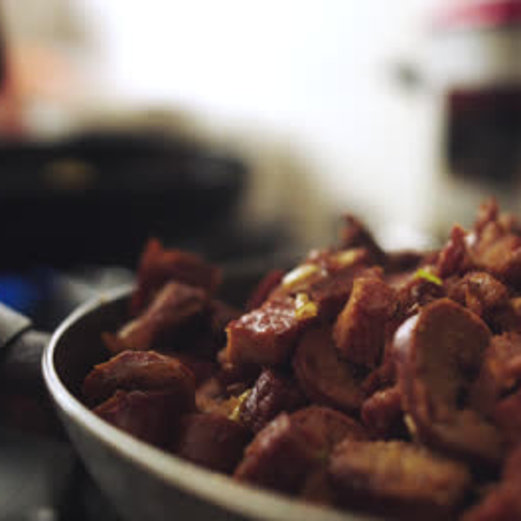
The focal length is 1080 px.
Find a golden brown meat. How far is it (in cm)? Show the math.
Pixel: (443, 379)
Opposite edges: (429, 304), (458, 454)
Size in the image = √((458 − 429)² + (454 − 304)²) = 153 px
Actual size ≈ 3.7 cm
Depth = focal length × actual size / size in the image = 1080 × 3.7 / 153 = 26.1 cm
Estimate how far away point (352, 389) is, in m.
0.29
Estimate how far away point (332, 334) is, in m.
0.31
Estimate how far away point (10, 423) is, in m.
0.31
